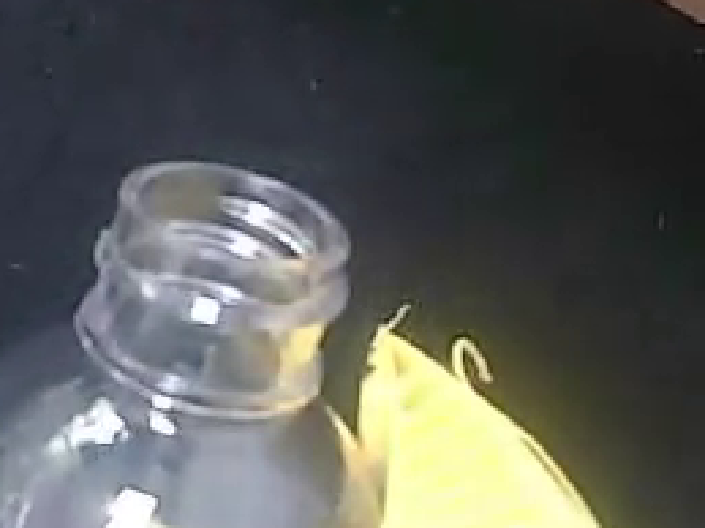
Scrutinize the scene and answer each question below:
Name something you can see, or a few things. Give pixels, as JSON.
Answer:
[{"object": "open bottle", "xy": [202, 276]}]

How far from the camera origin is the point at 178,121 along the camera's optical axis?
0.535 ft

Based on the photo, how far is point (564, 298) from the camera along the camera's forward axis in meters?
0.176

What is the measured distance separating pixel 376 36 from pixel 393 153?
0.016 m

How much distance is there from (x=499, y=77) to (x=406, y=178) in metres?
0.019

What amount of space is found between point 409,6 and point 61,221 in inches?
2.19

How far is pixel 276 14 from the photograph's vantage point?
16.7cm

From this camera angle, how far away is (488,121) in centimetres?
17.3

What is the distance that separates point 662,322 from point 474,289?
0.026 m

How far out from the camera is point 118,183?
161 millimetres

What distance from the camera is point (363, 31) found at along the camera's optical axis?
16.9 cm

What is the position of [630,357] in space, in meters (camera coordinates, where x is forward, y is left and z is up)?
(0.177, -0.037, -0.012)

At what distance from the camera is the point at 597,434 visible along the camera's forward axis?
0.578 feet

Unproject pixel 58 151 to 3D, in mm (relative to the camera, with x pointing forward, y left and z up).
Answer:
(159, 38, 15)

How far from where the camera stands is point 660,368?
17.8 cm
